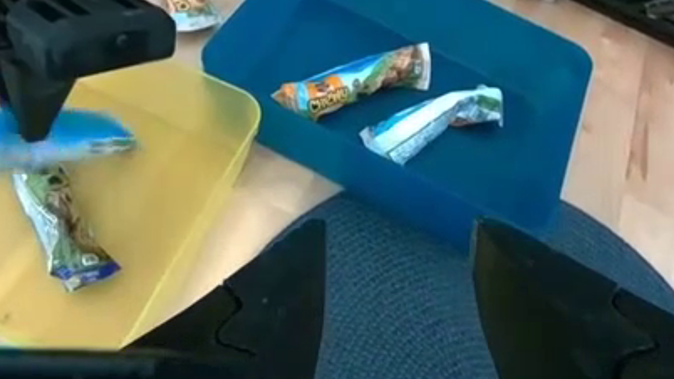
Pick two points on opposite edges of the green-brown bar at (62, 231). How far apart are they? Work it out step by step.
True size: about 7.9 cm
Edges: (30, 173), (91, 282)
Size in the image = sqrt((91 - 30)^2 + (282 - 173)^2) = 125 px
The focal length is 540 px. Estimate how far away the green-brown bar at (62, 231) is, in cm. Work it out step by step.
Distance = focal length * true size / size in the image = 540 * 7.9 / 125 = 34.1 cm
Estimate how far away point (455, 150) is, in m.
0.440
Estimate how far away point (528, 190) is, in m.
0.409
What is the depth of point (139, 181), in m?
0.376
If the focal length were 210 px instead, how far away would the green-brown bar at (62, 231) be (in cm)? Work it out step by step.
Distance = focal length * true size / size in the image = 210 * 7.9 / 125 = 13.3 cm
